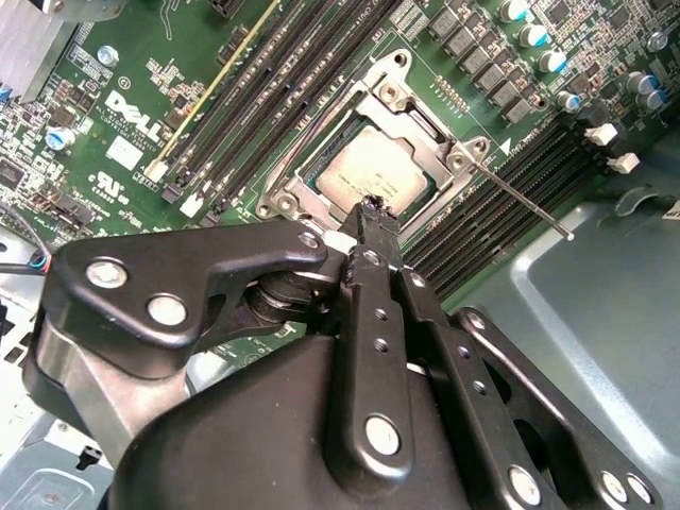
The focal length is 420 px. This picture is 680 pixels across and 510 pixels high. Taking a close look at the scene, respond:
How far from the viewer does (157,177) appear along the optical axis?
18.1 centimetres

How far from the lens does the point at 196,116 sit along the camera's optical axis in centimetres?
18.6

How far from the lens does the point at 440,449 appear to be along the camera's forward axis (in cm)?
7.4

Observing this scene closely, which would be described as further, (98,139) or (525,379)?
(98,139)

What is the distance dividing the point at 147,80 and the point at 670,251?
0.760ft

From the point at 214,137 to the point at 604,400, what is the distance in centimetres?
19.1

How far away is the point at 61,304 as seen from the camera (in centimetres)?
6.6

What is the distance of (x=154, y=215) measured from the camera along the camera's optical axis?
211 millimetres

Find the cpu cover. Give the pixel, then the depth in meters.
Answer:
[429,126], 0.191 meters

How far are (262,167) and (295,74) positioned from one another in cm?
4.5

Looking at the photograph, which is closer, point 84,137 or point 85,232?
point 84,137

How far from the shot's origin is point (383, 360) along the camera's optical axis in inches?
3.17

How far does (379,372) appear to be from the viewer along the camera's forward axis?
7.7 cm

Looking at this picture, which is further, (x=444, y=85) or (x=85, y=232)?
(x=85, y=232)

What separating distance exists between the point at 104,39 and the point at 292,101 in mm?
81

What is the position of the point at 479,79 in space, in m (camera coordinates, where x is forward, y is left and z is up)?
(0.180, -0.061, 0.075)

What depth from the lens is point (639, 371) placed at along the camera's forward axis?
15.3cm

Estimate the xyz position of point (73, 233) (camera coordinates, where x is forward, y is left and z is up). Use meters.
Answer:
(0.214, 0.136, 0.010)
